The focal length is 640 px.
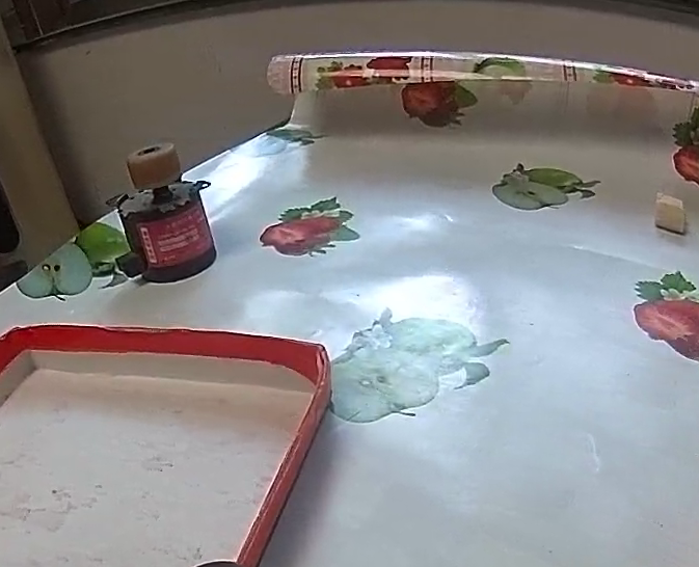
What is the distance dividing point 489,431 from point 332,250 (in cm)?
19.6

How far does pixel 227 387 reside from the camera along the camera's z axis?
31.8 cm

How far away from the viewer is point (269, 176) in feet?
1.90

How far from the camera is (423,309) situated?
0.37 metres

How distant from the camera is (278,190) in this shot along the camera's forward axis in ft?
1.80

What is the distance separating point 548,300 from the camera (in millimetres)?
366

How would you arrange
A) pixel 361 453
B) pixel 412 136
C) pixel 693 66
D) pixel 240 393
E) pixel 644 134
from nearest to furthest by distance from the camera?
1. pixel 361 453
2. pixel 240 393
3. pixel 644 134
4. pixel 412 136
5. pixel 693 66

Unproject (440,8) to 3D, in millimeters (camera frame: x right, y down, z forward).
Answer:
(220, -606, 1304)

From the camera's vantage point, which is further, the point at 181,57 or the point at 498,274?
the point at 181,57

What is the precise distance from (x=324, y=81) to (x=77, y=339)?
352 mm

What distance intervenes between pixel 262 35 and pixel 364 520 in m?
1.51

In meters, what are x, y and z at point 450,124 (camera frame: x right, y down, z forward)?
(0.102, -0.158, 0.612)

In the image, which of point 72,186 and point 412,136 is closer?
point 412,136

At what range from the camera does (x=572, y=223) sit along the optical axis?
449 mm

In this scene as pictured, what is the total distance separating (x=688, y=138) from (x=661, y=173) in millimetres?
53

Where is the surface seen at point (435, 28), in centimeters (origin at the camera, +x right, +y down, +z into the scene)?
(20.9, -56.8, 133.3)

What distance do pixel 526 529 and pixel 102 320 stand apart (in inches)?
11.67

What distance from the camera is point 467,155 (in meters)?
0.57

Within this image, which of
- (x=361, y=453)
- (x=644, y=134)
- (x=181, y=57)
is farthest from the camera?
(x=181, y=57)

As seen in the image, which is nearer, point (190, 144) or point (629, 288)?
point (629, 288)

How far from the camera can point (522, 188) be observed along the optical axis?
0.51m

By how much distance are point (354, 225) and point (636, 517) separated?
0.29 meters

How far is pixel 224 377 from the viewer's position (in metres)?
0.32
